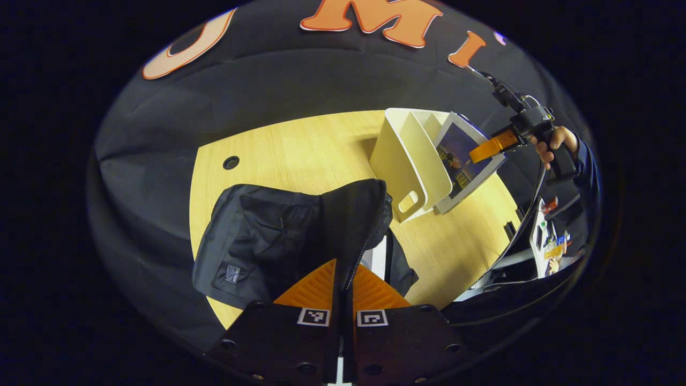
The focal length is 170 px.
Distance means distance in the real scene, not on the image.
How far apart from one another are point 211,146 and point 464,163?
783 mm

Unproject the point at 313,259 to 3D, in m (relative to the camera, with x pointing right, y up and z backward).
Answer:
(-0.053, -0.137, -0.310)

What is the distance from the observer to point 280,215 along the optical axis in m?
0.35

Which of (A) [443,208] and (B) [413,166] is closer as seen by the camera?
(B) [413,166]

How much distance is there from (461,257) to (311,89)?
0.74 meters

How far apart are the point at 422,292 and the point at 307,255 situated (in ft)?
1.00

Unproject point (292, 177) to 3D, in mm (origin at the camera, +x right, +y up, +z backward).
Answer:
(-131, 60, -447)

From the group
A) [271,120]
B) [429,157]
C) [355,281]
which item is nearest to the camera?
[355,281]

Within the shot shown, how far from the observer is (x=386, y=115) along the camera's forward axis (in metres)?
0.34

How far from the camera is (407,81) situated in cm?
48.4

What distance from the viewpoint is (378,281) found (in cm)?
10.2

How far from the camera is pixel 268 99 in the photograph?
1.354 ft

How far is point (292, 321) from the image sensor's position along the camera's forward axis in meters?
0.06

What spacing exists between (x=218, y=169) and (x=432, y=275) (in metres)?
0.71

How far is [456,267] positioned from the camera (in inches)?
14.63

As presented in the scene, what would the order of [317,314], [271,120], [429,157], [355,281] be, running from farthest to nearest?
[271,120] > [429,157] > [355,281] > [317,314]

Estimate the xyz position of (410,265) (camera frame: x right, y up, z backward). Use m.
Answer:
(0.171, -0.190, -0.366)

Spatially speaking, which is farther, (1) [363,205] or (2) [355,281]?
(1) [363,205]

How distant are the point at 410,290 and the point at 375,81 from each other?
2.393ft

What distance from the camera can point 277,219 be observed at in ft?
1.12

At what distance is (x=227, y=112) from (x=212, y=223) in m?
0.39

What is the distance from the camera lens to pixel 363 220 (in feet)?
0.45

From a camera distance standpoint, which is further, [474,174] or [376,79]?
[376,79]
